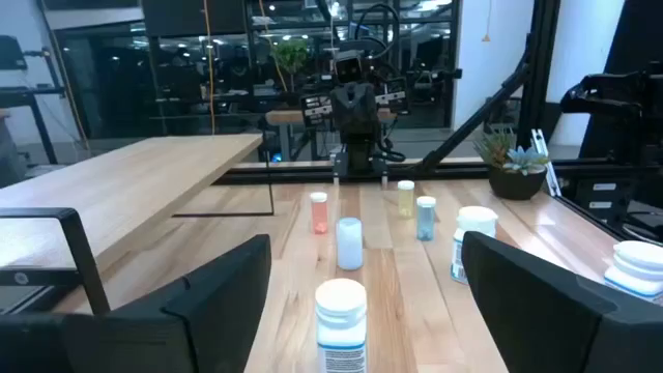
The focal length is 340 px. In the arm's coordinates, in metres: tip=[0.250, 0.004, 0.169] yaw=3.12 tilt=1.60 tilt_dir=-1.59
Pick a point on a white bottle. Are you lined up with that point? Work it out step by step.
White bottle: pixel (340, 319)
Where the gripper would land if lowered straight down: below the image
Error right in the image: about -0.010 m
Error up in the image: about 0.098 m
Image right, in the arm's axes = (cos(yaw), sin(yaw)) = (cos(3.12), sin(3.12)) = (-1.000, 0.022)
Image up, in the arm's axes = (-sin(yaw), cos(yaw)) = (-0.022, -1.000)
Move = error right * image right + error up * image up = -0.010 * (-1.000, 0.022) + 0.098 * (-0.022, -1.000) = (0.008, -0.098) m
New position = tip + move = (0.250, 0.004) + (0.008, -0.098) = (0.258, -0.094) m
Distance to move = sqrt(0.008^2 + (-0.098)^2) = 0.098 m
Lined up (within 0.02 m)? 0.098 >= 0.02, so no
